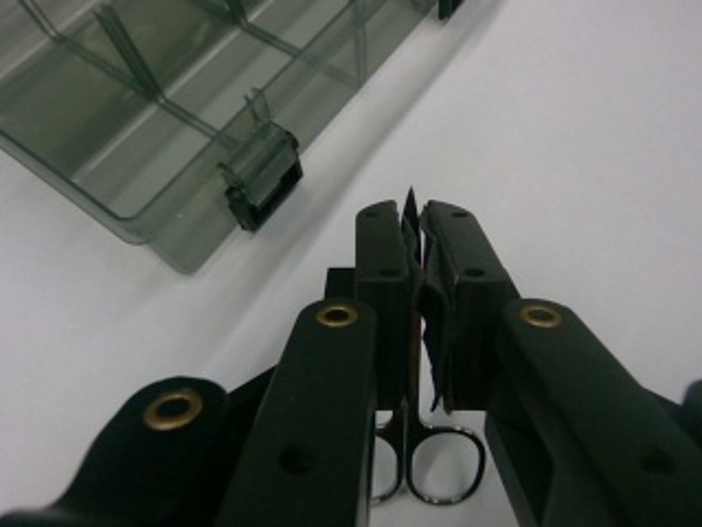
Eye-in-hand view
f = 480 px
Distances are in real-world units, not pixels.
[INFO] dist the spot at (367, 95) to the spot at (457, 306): 0.124 metres
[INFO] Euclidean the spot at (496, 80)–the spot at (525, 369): 0.147 metres
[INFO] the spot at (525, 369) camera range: 0.067 metres
